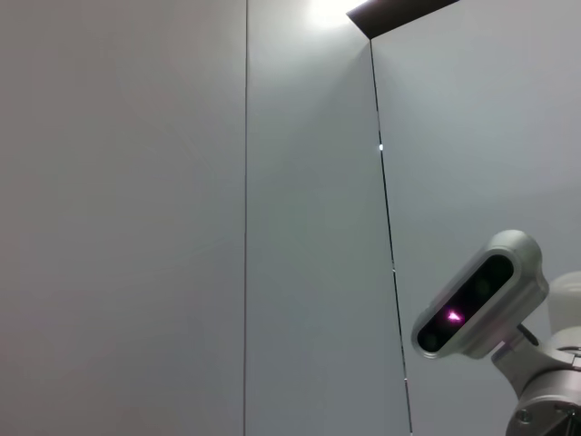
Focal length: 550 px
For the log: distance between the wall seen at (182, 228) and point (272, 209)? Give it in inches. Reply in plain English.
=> The actual distance between the wall seen at (182, 228) and point (272, 209) is close to 6.9 in.
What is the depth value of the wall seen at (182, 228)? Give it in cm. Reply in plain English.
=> In camera coordinates, the wall seen at (182, 228) has a depth of 59.0 cm.
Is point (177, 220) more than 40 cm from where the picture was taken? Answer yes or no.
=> Yes
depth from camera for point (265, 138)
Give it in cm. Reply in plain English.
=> In this image, the depth of point (265, 138) is roughly 76.3 cm.
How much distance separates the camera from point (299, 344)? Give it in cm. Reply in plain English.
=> Relative to the camera, point (299, 344) sits at a depth of 71.1 cm.
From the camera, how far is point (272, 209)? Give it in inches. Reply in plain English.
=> Measured from the camera, point (272, 209) is 29.0 in away.
